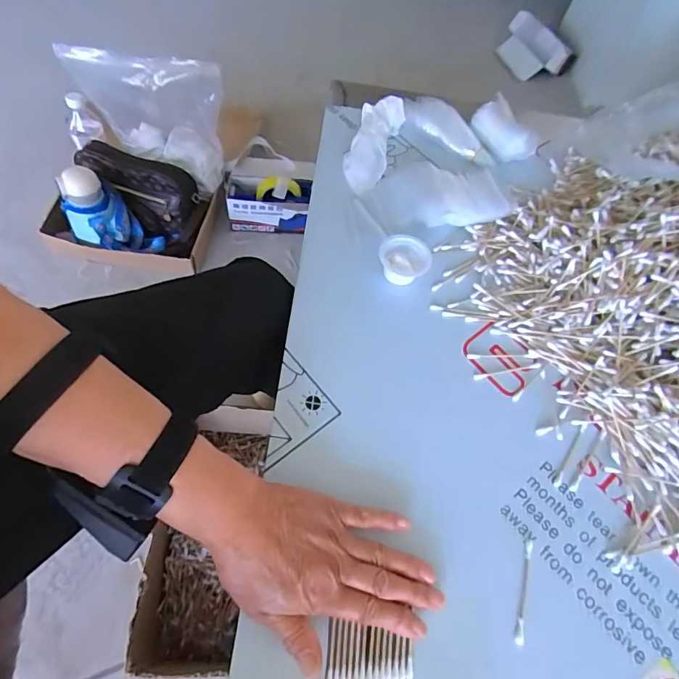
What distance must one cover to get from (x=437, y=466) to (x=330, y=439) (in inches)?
3.92

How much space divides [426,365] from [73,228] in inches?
32.13

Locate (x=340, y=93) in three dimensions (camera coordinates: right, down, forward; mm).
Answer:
(2, -341, 618)

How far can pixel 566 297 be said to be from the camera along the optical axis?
457mm

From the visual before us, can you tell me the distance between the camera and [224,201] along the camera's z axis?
101.5cm

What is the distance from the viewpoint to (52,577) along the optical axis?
2.306ft

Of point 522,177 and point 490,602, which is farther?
point 522,177

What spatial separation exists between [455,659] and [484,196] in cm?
44.5

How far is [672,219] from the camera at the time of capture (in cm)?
42.6

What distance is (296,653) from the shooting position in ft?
0.970

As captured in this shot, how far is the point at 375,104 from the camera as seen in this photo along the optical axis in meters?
0.558

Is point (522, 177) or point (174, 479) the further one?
point (522, 177)

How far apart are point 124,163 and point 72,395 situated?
822 mm

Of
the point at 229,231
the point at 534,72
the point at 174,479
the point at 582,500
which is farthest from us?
the point at 534,72

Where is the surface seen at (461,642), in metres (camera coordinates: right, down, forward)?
(0.090, 0.223, 0.327)

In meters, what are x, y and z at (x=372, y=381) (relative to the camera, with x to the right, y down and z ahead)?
(0.032, 0.041, 0.432)

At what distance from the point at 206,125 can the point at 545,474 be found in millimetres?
917

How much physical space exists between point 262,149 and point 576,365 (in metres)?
0.947

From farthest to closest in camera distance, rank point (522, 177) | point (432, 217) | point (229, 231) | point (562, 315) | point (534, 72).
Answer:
point (534, 72) → point (229, 231) → point (522, 177) → point (432, 217) → point (562, 315)

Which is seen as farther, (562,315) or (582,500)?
(562,315)

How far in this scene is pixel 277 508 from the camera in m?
0.320

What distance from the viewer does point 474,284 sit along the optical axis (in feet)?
1.567

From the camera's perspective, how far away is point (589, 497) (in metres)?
0.387
